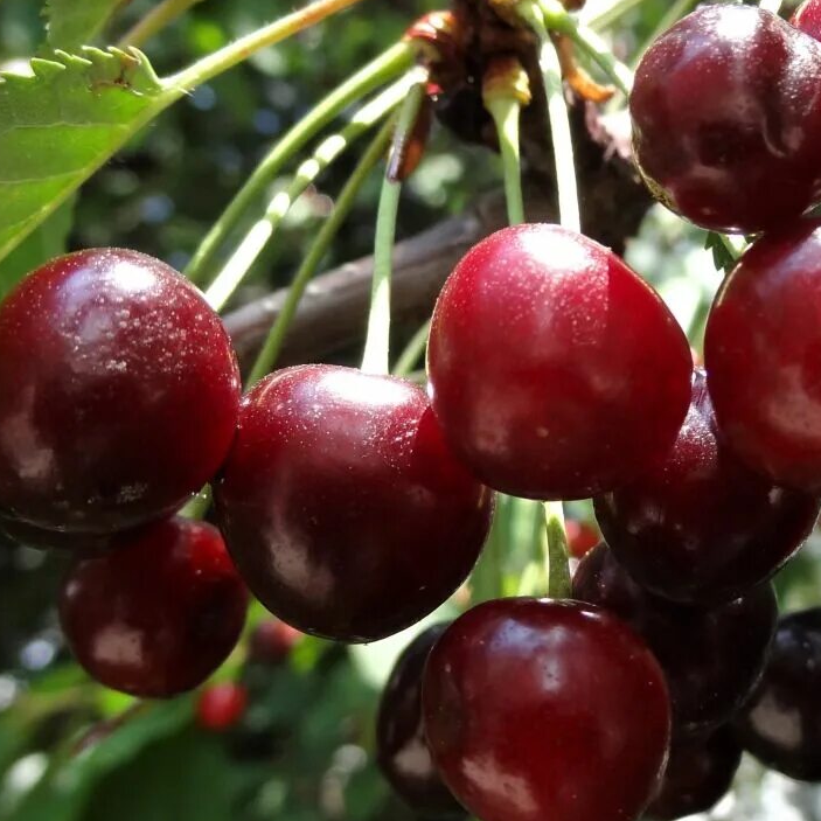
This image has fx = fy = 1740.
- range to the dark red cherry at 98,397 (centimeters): 11.6
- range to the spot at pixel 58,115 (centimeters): 13.1
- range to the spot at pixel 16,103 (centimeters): 12.7
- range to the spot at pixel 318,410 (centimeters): 11.9
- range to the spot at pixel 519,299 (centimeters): 11.3
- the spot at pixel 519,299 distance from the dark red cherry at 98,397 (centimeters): 2.9
